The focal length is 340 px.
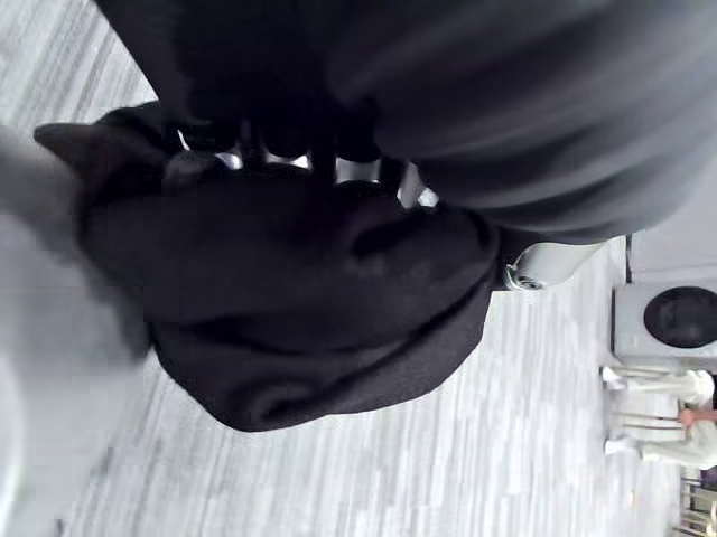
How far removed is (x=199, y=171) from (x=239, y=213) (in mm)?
17

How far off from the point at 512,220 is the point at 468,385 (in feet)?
3.882

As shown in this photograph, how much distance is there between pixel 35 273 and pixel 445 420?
1079 mm

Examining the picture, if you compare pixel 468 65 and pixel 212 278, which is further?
pixel 212 278

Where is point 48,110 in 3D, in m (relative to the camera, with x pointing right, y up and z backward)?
(-0.451, 0.238, -0.473)

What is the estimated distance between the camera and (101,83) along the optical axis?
51.7 centimetres

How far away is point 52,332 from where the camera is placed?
120 millimetres

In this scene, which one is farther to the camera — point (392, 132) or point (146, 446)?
point (146, 446)

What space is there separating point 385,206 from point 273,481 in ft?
2.497

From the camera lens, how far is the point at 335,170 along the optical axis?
0.087 metres

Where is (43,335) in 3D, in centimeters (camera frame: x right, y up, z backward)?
(-11.3, -2.0, -11.7)

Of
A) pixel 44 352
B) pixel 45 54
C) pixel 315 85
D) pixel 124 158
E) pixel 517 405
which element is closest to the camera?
pixel 315 85

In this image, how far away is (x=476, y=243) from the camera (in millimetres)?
75

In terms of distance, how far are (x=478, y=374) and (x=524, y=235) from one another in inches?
48.39

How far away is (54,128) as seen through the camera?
0.133m

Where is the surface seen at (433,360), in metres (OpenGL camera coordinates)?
(0.016, -0.020, -0.080)

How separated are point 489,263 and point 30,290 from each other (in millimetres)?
145

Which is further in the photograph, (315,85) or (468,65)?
(315,85)

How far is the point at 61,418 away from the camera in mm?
136

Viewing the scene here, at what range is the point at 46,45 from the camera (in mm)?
475

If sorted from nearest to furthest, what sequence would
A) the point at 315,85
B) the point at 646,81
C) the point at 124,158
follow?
the point at 646,81 → the point at 315,85 → the point at 124,158

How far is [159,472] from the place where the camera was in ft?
1.796

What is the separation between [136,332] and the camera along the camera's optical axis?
145 mm
